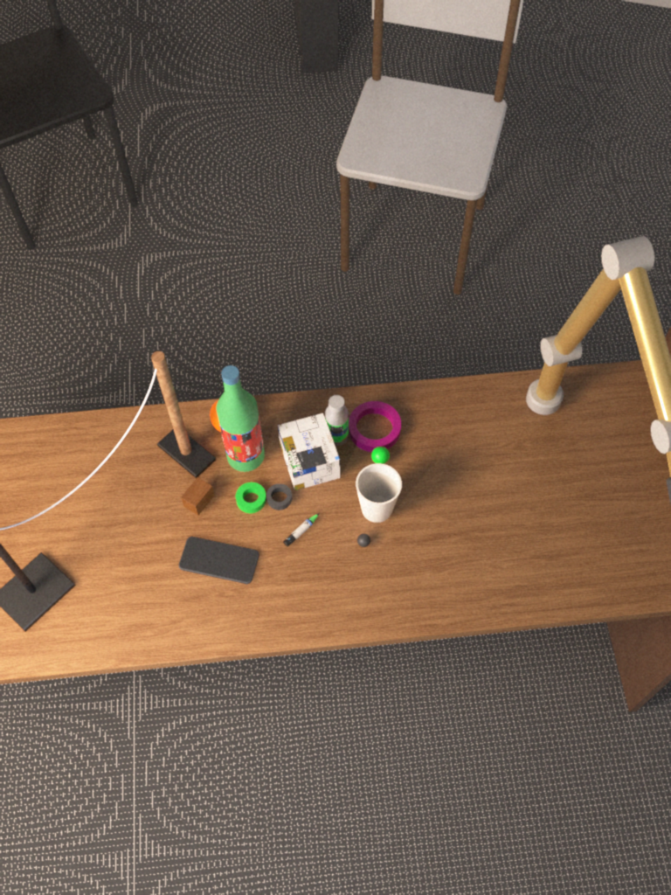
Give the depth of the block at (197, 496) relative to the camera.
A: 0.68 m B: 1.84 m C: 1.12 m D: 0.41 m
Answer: B: 1.84 m
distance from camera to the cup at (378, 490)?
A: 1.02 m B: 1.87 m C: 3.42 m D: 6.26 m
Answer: B: 1.87 m
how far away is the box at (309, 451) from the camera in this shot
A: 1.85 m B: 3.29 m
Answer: A: 1.85 m
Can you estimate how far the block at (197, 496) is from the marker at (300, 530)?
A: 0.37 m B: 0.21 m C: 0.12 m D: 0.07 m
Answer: B: 0.21 m
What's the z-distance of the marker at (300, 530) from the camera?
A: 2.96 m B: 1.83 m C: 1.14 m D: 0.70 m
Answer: B: 1.83 m
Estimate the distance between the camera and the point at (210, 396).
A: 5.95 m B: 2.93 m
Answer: B: 2.93 m
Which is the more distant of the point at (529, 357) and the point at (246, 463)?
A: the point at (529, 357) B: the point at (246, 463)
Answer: A: the point at (529, 357)
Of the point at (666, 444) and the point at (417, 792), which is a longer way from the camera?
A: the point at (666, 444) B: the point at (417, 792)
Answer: B: the point at (417, 792)
